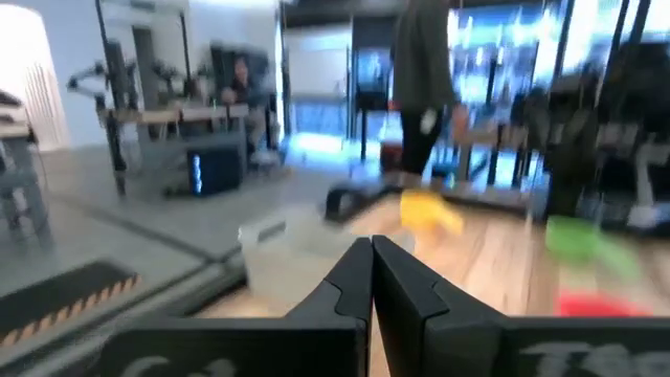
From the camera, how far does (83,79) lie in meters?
3.682

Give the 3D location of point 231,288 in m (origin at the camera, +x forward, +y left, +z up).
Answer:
(0.436, 0.137, -0.125)

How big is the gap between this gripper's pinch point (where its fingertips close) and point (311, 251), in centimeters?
42.8

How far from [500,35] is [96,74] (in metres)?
4.294

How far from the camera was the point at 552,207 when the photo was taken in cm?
64.9

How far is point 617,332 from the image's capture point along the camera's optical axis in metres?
0.035

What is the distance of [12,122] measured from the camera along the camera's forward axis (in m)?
2.258

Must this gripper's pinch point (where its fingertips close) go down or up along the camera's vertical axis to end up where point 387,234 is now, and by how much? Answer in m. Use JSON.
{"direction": "down", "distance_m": 0.058}

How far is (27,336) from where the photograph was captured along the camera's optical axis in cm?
156.2

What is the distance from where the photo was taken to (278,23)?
16.705 ft

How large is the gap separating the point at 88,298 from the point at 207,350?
2.321 metres

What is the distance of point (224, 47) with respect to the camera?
4.770m

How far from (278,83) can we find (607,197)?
5092 millimetres

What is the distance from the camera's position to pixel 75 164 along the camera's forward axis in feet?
15.934

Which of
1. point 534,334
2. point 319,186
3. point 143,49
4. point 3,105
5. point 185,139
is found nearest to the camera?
point 534,334

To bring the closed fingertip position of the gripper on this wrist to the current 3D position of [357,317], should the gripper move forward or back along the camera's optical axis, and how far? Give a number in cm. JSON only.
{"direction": "back", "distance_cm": 5.1}

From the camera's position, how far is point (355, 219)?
687mm

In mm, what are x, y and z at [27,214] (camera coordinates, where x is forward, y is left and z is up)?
(2530, 2341, -168)

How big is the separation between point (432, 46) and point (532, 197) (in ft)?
5.186

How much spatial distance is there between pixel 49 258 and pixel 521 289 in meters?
2.867

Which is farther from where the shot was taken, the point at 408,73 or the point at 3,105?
the point at 3,105

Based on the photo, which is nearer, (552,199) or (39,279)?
(552,199)

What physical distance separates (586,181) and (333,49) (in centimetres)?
471.2

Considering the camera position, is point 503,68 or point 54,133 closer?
point 503,68

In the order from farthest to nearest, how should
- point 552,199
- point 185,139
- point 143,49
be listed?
point 143,49 > point 185,139 > point 552,199

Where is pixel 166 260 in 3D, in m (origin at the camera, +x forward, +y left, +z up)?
(2.264, 1.149, -0.459)

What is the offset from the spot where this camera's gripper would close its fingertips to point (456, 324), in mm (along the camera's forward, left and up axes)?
(-59, -8, -1)
